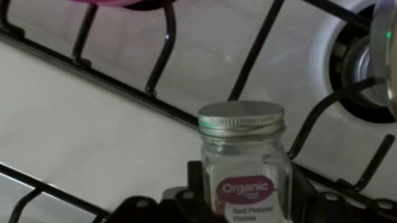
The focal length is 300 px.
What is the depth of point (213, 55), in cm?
25.6
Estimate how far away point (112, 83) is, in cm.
24.9
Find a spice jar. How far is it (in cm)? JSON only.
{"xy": [242, 164], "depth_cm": 13.4}
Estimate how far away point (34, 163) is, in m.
0.260
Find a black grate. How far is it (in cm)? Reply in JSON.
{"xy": [21, 205], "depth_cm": 24.1}
